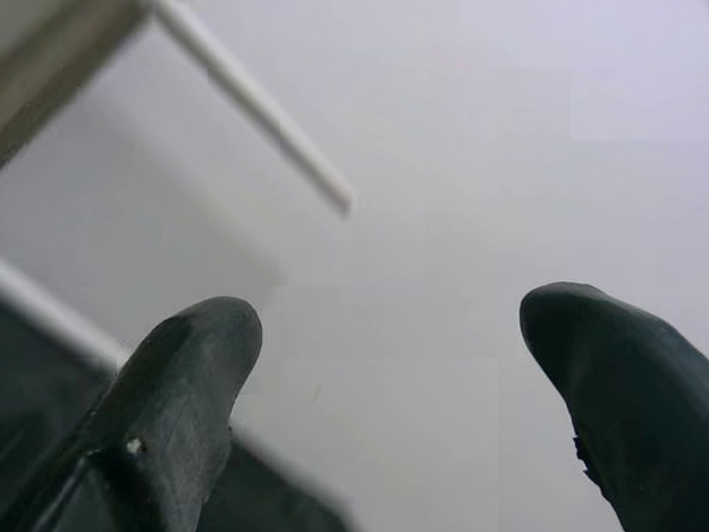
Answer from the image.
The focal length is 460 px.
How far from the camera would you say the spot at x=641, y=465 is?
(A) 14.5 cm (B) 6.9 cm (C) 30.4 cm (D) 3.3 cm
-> B
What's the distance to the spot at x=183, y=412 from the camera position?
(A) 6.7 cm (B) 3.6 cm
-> A
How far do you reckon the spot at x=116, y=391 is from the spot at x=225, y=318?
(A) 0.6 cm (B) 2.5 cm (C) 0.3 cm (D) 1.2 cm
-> B
